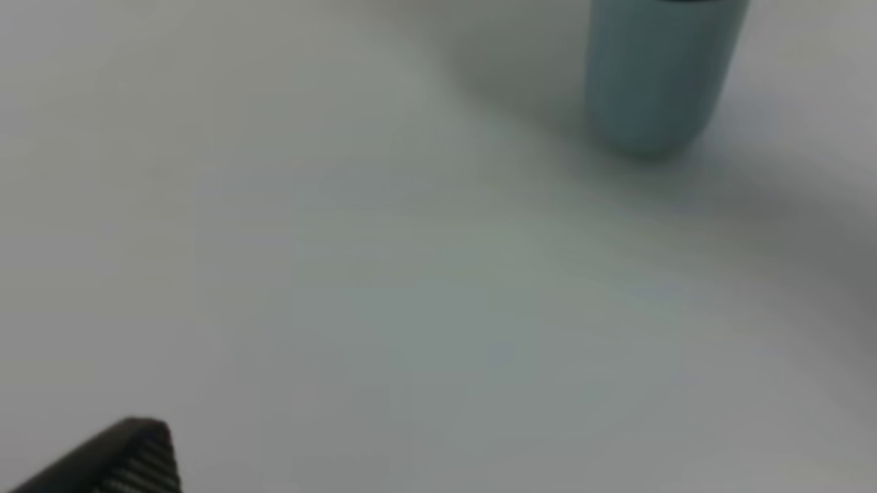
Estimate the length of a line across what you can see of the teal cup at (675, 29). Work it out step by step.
True span ≈ 6.2 cm
Edge pixels: (590, 2), (734, 48)
Apparent span = √((734 - 590)² + (48 - 2)²) = 151 px
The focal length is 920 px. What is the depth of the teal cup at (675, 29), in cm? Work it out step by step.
Distance = focal length × true span / apparent span = 920 × 6.2 / 151 = 37.8 cm
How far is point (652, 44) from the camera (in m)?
0.37
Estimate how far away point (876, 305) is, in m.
0.37
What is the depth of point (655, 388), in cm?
34.8
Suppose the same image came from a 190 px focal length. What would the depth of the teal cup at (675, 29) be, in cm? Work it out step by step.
Distance = focal length × true span / apparent span = 190 × 6.2 / 151 = 7.8 cm
